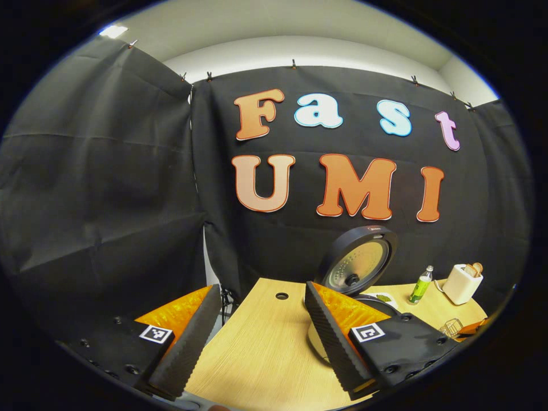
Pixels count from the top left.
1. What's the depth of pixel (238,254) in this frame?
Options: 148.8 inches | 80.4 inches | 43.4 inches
43.4 inches
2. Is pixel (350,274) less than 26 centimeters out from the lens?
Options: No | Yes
No
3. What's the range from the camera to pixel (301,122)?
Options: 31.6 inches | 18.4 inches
31.6 inches
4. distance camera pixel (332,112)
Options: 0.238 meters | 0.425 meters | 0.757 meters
0.757 meters
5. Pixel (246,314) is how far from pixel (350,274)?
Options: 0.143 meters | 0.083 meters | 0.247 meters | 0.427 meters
0.427 meters
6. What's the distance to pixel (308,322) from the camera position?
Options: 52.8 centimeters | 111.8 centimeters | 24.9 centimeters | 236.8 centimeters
52.8 centimeters
